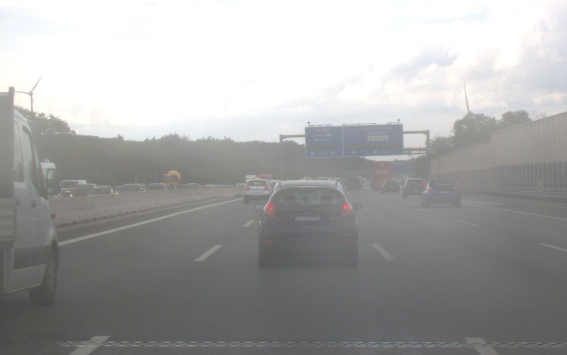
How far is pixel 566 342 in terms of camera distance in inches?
486

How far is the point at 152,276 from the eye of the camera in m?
20.4

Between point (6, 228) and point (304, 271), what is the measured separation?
344 inches

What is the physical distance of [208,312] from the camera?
15.1 metres

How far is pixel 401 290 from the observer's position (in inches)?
701

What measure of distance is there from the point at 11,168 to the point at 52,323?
1.67 m

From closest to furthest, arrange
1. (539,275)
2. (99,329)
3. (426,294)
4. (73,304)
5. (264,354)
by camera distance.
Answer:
(264,354) → (99,329) → (73,304) → (426,294) → (539,275)

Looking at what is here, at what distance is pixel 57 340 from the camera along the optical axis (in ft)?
42.0

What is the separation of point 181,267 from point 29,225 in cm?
847

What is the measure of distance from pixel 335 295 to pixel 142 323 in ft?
12.5

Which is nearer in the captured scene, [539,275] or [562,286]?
[562,286]

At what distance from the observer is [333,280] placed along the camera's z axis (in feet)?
64.4

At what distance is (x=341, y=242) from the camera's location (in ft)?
68.0

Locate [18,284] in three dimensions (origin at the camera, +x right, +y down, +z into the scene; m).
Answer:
(-2.68, 1.08, 13.75)

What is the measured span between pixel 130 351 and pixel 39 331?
1815 mm

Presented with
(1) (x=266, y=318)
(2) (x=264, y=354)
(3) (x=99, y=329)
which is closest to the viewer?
(2) (x=264, y=354)

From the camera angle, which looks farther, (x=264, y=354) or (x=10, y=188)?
(x=10, y=188)

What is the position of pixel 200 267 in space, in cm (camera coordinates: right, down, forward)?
(-138, 148, 2251)

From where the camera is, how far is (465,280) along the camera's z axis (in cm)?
1953

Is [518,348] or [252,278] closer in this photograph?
[518,348]

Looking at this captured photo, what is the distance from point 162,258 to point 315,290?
7621mm

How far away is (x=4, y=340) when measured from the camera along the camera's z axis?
12678mm

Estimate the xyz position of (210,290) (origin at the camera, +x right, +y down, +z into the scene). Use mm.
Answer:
(-956, 1481, 17839)
